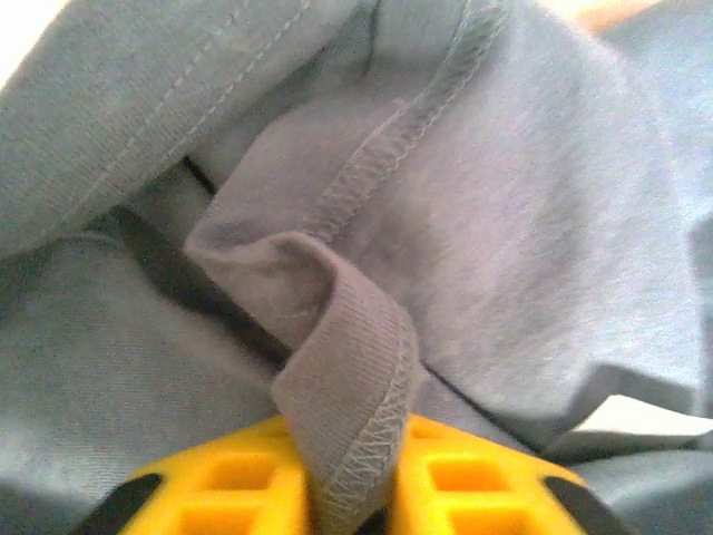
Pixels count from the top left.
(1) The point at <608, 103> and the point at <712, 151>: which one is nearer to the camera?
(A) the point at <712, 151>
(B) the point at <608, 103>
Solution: B
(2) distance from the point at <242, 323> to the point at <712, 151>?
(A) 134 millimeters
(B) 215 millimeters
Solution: A
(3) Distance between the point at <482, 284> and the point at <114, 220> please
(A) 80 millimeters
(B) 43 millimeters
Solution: A
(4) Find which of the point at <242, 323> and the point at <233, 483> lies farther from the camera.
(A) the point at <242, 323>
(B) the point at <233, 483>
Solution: A
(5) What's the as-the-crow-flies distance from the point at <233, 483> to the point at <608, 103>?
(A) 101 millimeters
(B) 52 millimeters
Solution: A
